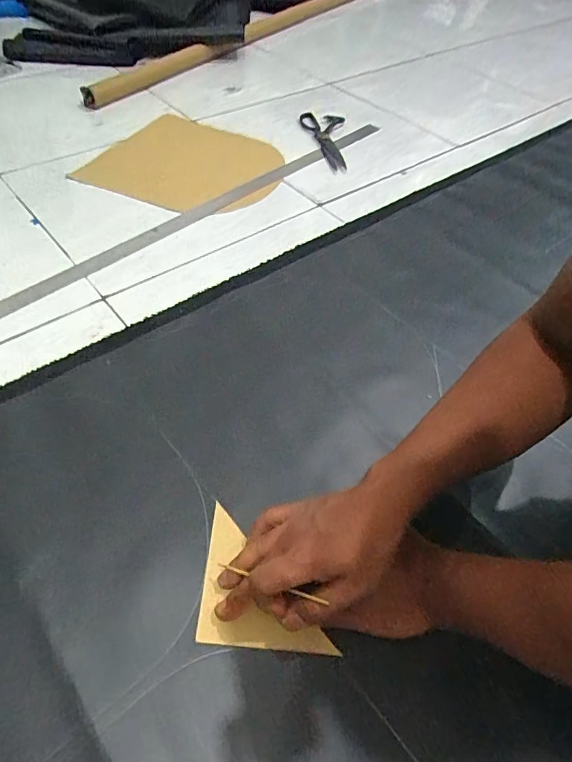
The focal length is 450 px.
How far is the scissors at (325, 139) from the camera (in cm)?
95.3
